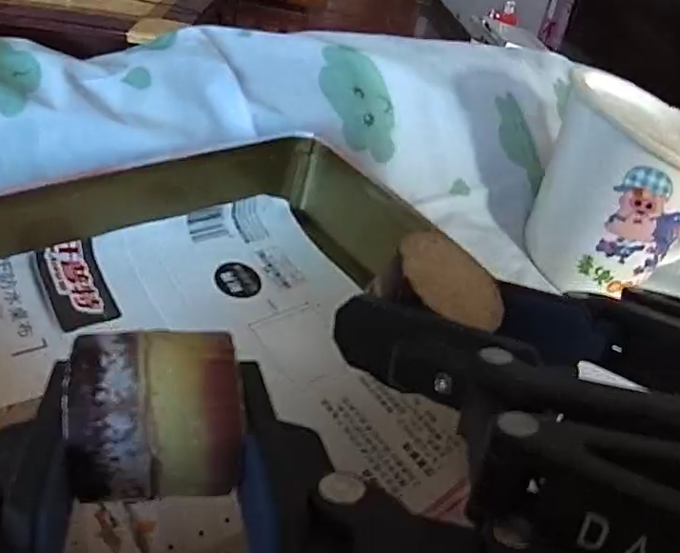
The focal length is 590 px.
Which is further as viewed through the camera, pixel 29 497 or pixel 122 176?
pixel 122 176

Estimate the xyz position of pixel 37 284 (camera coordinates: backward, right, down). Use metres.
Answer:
(-0.187, -0.107, 0.004)

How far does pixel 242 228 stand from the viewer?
24.7cm

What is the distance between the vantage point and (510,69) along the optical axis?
37.2 centimetres

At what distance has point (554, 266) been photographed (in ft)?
0.972

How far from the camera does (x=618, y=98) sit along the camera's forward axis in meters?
0.283

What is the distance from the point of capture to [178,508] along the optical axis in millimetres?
153

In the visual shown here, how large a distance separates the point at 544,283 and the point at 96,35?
1310mm

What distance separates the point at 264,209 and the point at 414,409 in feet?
0.366

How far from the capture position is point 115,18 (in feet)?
4.240

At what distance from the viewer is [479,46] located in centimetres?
38.0

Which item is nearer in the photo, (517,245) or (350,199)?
(350,199)

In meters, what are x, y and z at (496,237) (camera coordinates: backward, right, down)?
(-0.314, 0.088, -0.020)

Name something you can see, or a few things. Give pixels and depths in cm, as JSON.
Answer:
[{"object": "open metal tin", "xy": [76, 191], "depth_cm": 18.2}]

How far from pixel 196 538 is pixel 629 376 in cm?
12.7

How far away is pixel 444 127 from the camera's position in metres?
0.316

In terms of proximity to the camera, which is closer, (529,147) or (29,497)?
(29,497)

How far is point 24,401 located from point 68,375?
0.088m
